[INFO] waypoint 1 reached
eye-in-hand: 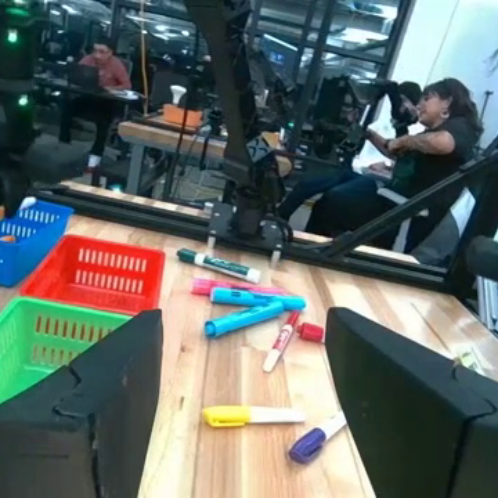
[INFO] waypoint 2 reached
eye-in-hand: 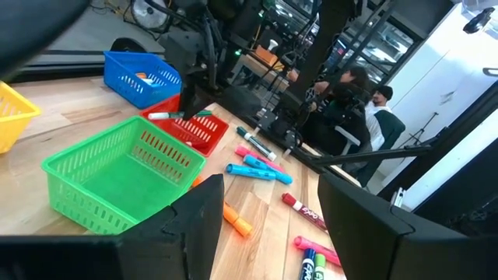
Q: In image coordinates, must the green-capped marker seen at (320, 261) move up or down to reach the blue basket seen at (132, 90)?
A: Up.
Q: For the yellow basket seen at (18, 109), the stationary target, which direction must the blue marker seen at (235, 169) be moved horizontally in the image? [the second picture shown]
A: Left.
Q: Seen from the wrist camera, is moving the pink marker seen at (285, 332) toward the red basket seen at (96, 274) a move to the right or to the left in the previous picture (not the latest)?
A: Left.
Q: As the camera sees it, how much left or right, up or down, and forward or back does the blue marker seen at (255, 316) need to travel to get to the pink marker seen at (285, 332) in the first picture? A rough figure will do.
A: 3 cm to the right, 2 cm down, 1 cm back.
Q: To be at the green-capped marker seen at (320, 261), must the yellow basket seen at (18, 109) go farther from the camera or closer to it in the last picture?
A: Farther.
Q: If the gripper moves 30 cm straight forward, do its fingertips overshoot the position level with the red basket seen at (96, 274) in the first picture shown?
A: No.
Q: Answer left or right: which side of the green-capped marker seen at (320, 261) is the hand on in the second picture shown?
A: Left.
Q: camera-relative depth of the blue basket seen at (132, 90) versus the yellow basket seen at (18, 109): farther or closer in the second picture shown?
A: Farther.
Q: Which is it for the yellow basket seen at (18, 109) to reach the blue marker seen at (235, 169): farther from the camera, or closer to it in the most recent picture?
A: Farther.
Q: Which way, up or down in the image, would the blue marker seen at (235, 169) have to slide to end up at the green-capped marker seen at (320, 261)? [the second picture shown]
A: Down.
